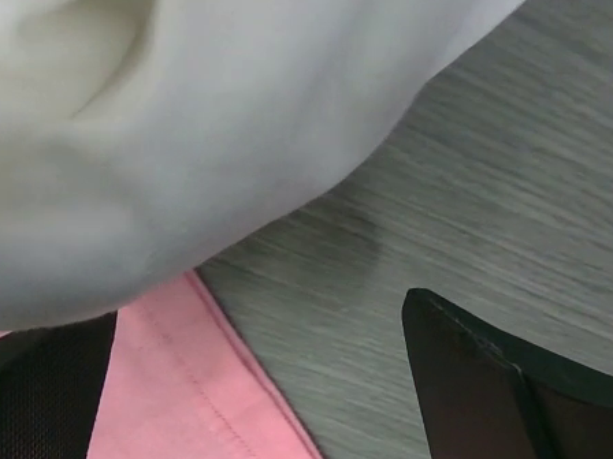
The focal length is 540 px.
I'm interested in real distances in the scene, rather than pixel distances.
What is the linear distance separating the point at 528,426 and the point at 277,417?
0.375 ft

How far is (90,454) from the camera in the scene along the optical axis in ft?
0.576

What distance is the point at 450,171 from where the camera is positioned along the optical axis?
6.70 inches

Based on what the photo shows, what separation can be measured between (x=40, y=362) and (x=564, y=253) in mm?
162

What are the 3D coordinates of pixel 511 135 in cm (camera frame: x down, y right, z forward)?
(-2.9, 6.3, 17.0)

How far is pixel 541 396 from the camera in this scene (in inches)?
3.13

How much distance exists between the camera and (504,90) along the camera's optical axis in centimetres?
16.6

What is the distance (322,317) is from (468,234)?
0.055 meters

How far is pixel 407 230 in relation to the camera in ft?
0.567

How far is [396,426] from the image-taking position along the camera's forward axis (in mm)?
192

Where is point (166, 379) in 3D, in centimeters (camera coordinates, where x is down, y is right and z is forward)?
(4.9, -4.6, 17.3)

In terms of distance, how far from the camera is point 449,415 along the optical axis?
117mm

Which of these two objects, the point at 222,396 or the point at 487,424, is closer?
the point at 487,424

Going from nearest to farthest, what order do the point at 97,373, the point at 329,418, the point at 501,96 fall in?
the point at 97,373 < the point at 501,96 < the point at 329,418

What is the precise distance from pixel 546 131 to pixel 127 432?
0.167 metres

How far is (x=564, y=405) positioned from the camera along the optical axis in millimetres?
74

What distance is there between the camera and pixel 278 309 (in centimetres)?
17.3

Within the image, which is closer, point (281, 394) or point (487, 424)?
point (487, 424)

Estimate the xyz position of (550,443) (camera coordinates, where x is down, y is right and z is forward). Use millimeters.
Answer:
(30, 34, 77)

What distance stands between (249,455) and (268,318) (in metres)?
0.052

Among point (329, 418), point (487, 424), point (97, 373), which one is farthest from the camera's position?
point (329, 418)

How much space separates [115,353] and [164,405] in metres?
0.025

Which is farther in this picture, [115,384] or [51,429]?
[115,384]
